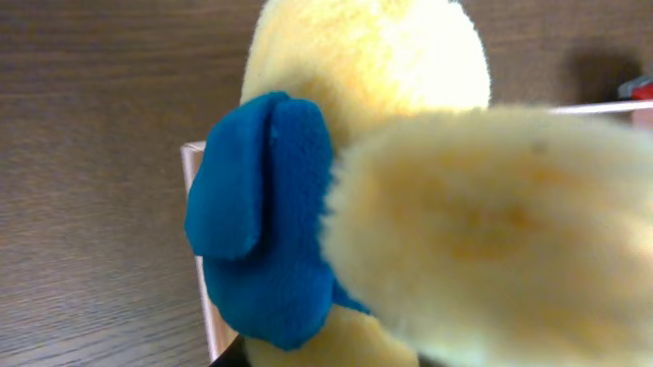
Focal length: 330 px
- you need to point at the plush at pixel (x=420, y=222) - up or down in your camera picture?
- In image space, the end effector points at the plush at pixel (x=420, y=222) after moving up.
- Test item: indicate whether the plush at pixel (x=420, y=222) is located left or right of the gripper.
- From the hand's current position, the plush at pixel (x=420, y=222) is to the right.
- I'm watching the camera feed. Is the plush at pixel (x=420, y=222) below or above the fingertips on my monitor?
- The plush at pixel (x=420, y=222) appears above the fingertips in the frame.
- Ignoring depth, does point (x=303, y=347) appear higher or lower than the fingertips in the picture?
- In the picture, point (x=303, y=347) appears lower than the fingertips.
